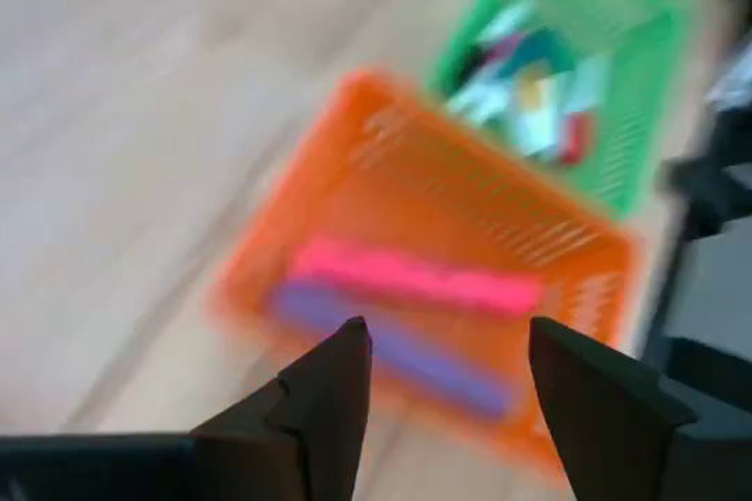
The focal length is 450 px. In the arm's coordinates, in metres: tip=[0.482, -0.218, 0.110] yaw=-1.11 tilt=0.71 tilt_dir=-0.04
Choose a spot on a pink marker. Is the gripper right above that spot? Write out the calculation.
Pink marker: pixel (383, 272)
Going straight down, the gripper lands at: (337, 352)
Gap right in the image ~ 0.016 m
Gap up in the image ~ 0.037 m
Image right, in the arm's axes = (cos(yaw), sin(yaw)) = (cos(-1.11), sin(-1.11)) = (0.445, -0.896)
Image up, in the arm's axes = (-sin(yaw), cos(yaw)) = (0.896, 0.445)
Move = gap right * image right + gap up * image up = 0.016 * (0.445, -0.896) + 0.037 * (0.896, 0.445) = (0.040, 0.002) m
New position = tip + move = (0.482, -0.218) + (0.040, 0.002) = (0.522, -0.216) m
Length of the move = sqrt(0.040**2 + 0.002**2) = 0.040 m
Lined up (within 0.02 m)? 0.040 >= 0.02, so no
